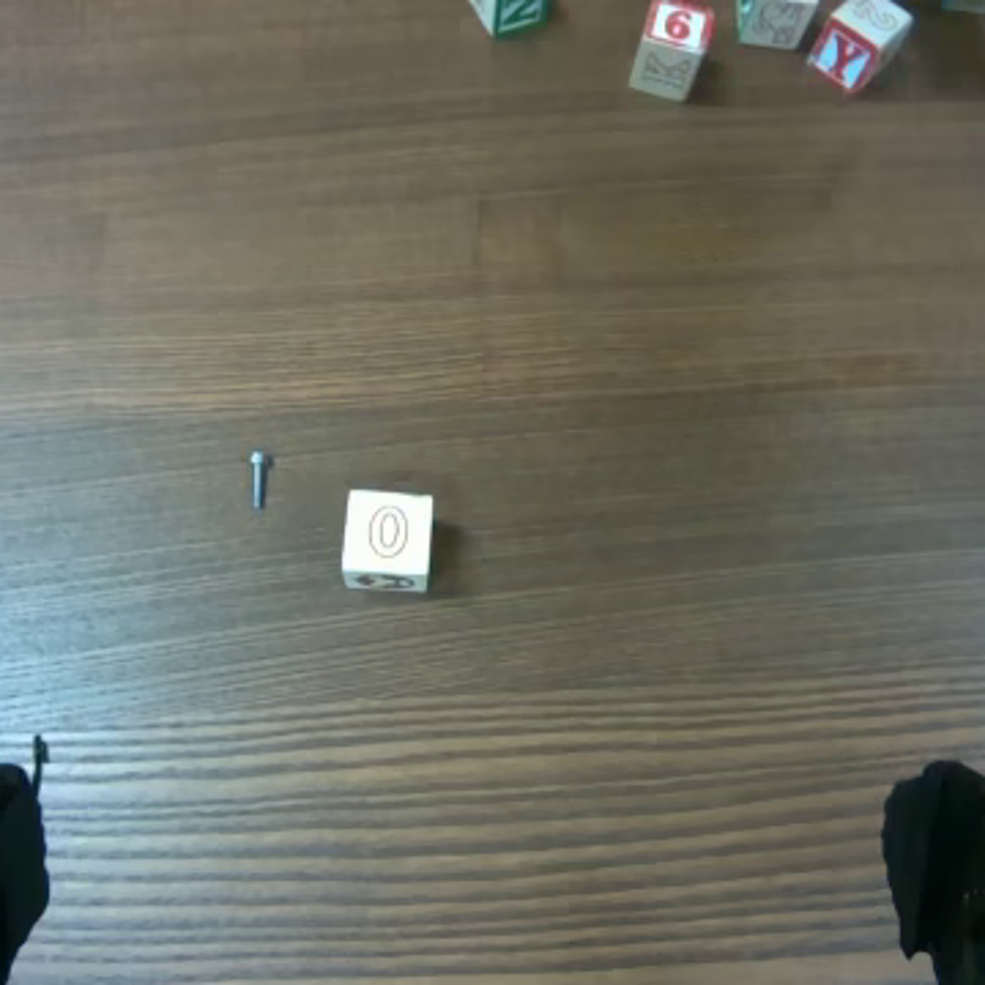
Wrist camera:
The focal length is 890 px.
For the tiny screw to line up with the gripper, a person would need to move it in this view to the right.
To avoid the block located at <387, 534>, the gripper should sidestep right.
